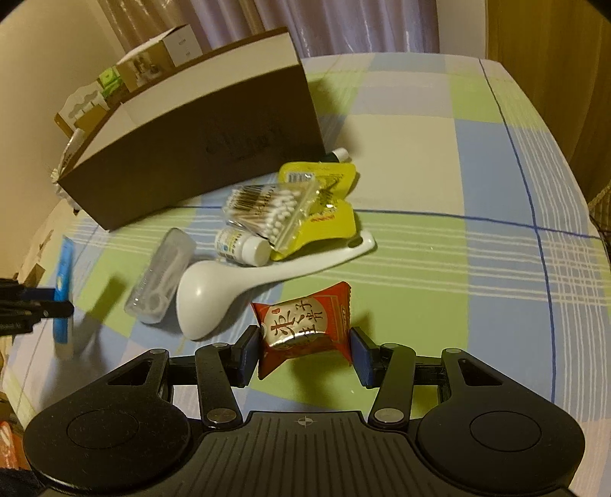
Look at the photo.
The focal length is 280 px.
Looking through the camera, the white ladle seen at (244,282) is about 23.0 cm away.
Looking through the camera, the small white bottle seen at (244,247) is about 23.9 cm away.
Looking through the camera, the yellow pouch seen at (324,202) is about 25.3 cm away.
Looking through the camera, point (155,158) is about 27.3 cm away.
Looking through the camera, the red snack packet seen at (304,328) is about 13.2 cm away.
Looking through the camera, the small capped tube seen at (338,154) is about 28.7 cm away.
